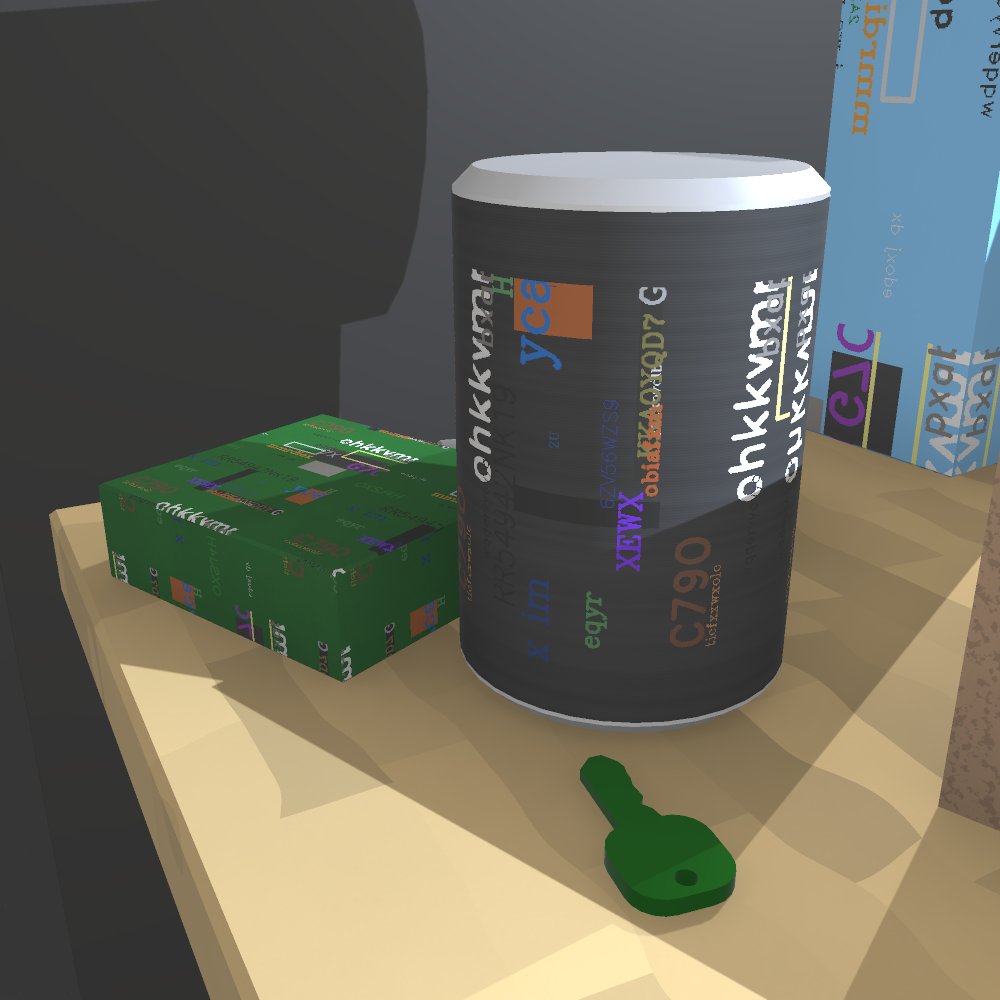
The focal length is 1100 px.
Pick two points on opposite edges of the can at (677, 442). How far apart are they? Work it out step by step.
Physical span ≈ 7.0 cm
Edges: (456, 442), (804, 442)
Span in pixels = 804 − 456 = 348 px
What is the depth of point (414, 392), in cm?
68.8
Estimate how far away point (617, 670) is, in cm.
21.7
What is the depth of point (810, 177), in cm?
20.1
